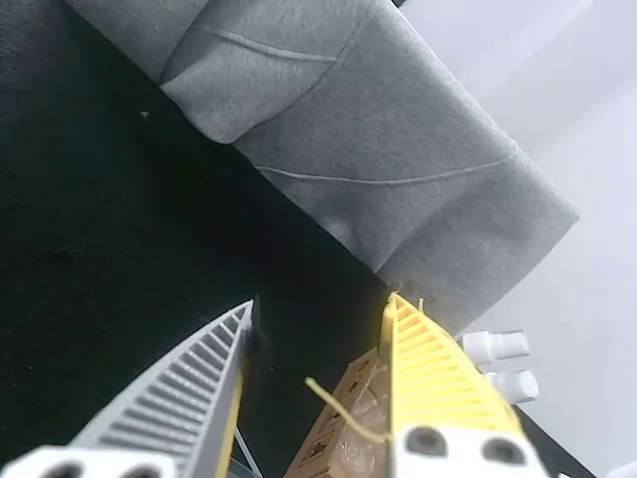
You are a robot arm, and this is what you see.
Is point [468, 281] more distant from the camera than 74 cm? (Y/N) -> N
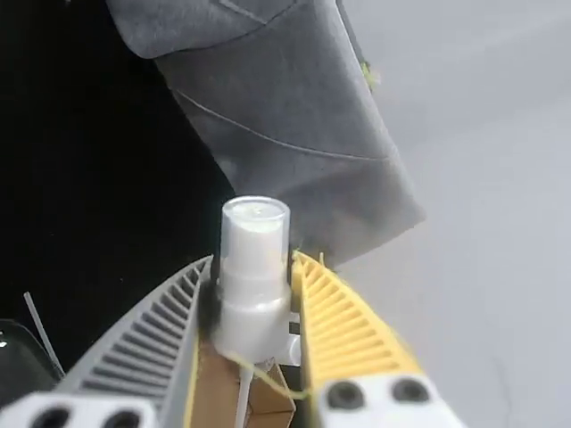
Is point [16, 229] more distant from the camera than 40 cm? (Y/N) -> N
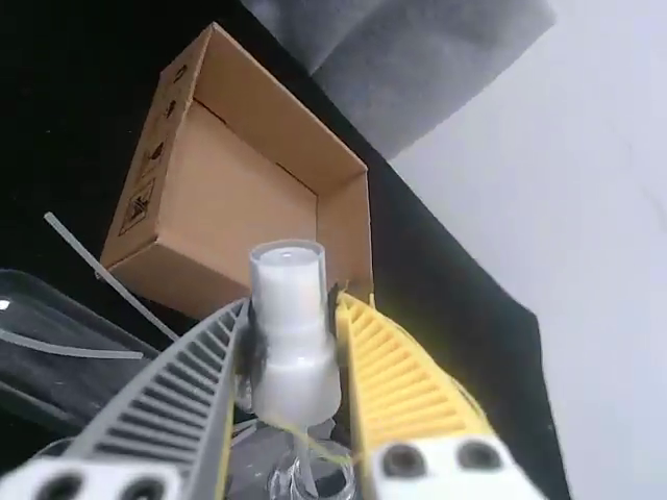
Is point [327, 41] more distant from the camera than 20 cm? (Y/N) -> Y
